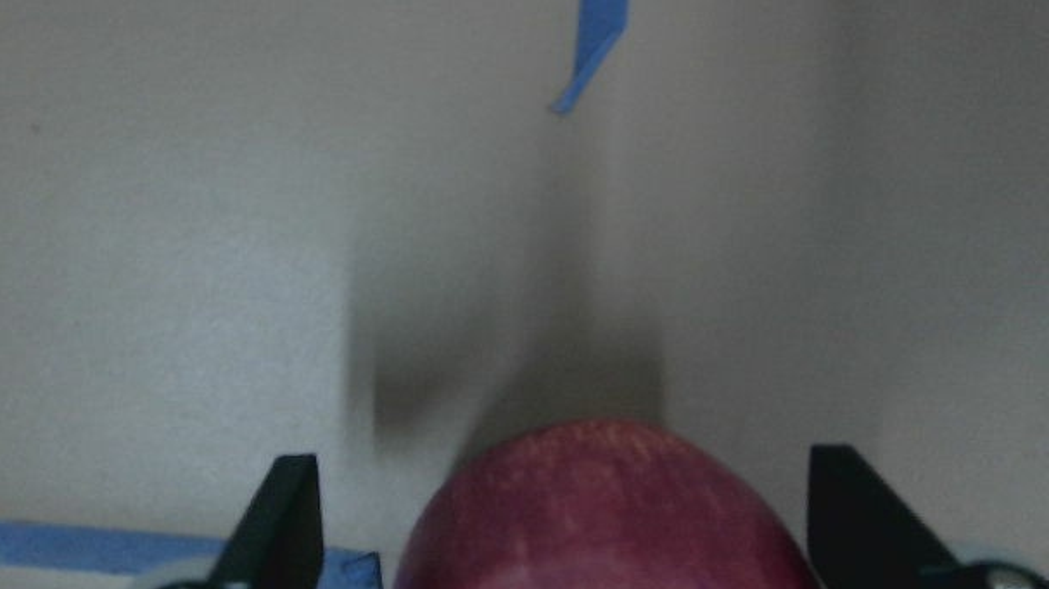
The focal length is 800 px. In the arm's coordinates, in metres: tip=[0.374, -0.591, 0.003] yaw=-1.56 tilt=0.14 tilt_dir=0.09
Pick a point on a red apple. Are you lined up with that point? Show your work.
Red apple: pixel (590, 505)
Going straight down, the gripper lands at: (558, 467)
Error right in the image ≈ 0.003 m
Error up in the image ≈ 0.004 m
Image right, in the arm's axes = (cos(yaw), sin(yaw)) = (cos(-1.56), sin(-1.56)) = (0.011, -1.000)
Image up, in the arm's axes = (-sin(yaw), cos(yaw)) = (1.000, 0.011)
Move = error right × image right + error up × image up = 0.003 × (0.011, -1.000) + 0.004 × (1.000, 0.011) = (0.004, -0.003) m
Goal = tip + move = (0.374, -0.591) + (0.004, -0.003) = (0.378, -0.594) m
Length of the move = √(0.004² + (-0.003)²) = 0.005 m
Lined up (within 0.02 m)? 0.005 < 0.02, so yes
